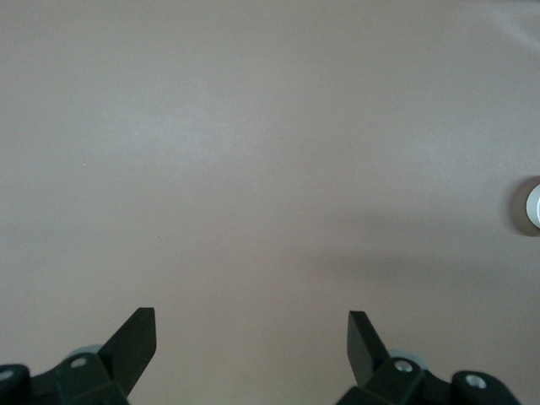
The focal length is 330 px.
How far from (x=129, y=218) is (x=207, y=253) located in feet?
0.571

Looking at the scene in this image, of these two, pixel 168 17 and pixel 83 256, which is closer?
pixel 168 17

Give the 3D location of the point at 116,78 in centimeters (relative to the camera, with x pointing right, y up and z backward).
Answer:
(-30.3, 24.8, -63.1)

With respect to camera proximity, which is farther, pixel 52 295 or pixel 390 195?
pixel 52 295

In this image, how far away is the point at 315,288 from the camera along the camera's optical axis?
0.659m

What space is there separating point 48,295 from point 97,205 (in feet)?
0.733

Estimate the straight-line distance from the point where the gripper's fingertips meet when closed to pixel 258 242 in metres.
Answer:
0.490

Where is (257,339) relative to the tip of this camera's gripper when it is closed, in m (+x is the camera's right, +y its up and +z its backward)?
(-0.020, -0.214, -0.510)

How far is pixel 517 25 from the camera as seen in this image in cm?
59.5

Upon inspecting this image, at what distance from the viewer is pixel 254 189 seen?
644 mm

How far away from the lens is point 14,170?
0.656 meters

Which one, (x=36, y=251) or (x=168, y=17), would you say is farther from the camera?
(x=36, y=251)

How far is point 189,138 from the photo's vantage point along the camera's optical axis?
639 mm

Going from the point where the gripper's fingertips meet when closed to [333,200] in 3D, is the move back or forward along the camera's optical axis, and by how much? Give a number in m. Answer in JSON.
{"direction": "forward", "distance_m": 0.477}

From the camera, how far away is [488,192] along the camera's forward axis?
24.80 inches

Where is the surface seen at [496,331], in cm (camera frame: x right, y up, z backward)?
(45.1, -25.2, -65.3)

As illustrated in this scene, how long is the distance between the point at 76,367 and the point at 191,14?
664mm

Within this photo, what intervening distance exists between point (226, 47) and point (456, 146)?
0.478 metres

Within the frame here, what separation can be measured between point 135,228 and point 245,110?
1.059ft

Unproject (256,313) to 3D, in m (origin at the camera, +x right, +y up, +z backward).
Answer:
(-0.034, -0.220, -0.668)

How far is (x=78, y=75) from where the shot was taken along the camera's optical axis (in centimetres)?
63.3

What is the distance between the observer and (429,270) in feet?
2.124

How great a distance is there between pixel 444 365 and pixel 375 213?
0.348 meters

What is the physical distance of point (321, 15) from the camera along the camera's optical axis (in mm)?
607

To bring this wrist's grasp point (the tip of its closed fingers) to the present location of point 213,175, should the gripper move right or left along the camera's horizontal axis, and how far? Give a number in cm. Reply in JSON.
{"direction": "left", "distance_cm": 10.7}
